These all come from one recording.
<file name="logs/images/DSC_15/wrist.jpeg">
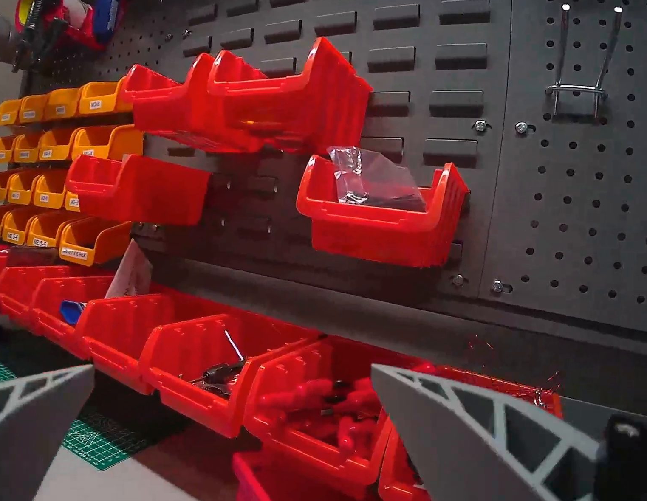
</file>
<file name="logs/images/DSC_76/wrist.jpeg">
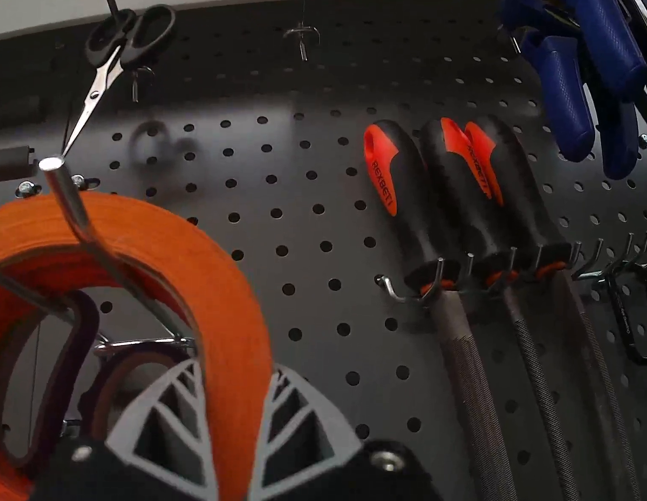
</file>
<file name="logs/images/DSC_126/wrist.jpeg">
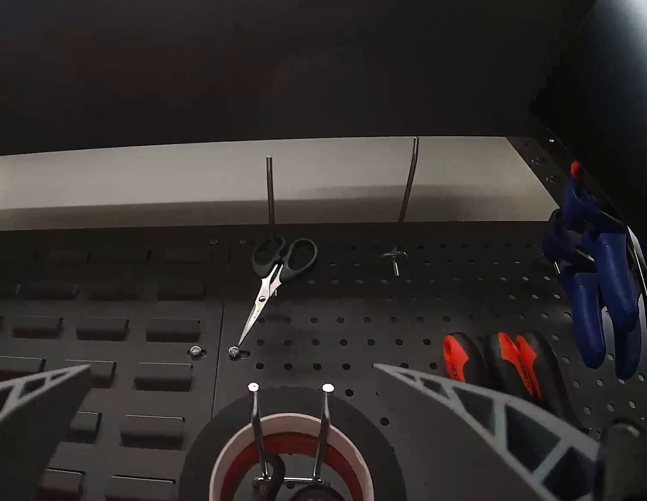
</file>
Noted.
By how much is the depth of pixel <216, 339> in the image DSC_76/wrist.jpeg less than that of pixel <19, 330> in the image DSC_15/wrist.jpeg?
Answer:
54.8cm
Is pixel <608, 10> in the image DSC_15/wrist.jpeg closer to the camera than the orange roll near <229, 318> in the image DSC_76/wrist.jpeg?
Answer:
no
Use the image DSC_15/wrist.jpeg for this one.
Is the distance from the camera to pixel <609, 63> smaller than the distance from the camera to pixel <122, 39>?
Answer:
yes
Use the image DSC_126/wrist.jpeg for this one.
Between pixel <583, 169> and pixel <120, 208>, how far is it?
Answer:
about 66.8cm
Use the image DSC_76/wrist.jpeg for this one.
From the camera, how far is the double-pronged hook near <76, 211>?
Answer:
about 7.8cm
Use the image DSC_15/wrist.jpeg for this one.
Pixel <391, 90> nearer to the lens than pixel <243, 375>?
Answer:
no
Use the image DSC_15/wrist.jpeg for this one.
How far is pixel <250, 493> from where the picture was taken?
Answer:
about 27.9cm
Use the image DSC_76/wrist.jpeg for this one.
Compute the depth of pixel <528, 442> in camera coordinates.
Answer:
about 20.5cm
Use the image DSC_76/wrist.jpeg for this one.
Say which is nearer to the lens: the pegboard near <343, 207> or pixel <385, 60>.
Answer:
the pegboard near <343, 207>
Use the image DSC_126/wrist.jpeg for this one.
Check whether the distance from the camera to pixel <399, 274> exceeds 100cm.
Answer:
no
